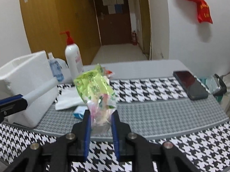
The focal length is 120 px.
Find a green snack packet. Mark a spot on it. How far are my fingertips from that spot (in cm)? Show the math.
Where the fingertips would meet: at (101, 115), depth: about 12.9 cm
Green snack packet: at (95, 90), depth: about 12.8 cm
Forward = object depth - fingertip depth = 12.8 - 12.9 = -0.1 cm
Right of the fingertips: about -0.7 cm
Down from the fingertips: about -2.8 cm
Straight-line distance = sqrt(forward^2 + right^2 + down^2) = sqrt((-0.1)^2 + (-0.7)^2 + (-2.8)^2) = 2.9 cm
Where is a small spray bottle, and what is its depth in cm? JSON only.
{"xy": [54, 69], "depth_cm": 46.1}
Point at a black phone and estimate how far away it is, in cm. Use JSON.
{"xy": [190, 84], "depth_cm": 30.7}
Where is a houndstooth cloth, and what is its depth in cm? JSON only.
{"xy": [159, 115], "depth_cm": 25.4}
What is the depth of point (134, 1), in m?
2.63
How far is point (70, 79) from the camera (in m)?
0.49
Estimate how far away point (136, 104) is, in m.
0.30
